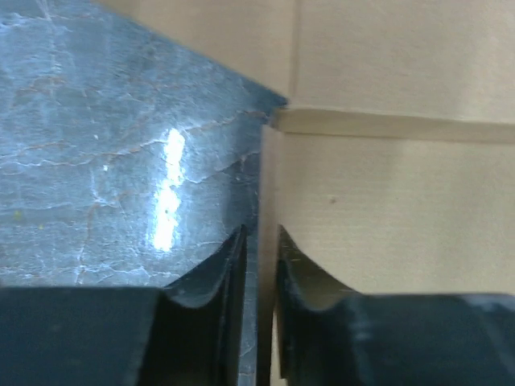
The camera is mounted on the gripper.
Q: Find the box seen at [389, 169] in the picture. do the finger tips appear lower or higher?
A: The finger tips are lower in the picture.
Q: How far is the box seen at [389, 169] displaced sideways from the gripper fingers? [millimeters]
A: Should be 62mm to the right.
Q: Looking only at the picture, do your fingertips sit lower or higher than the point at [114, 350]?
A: In the picture, the fingertips appear higher than the point at [114, 350].
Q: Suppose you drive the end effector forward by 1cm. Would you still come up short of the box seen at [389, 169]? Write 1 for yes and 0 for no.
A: 1
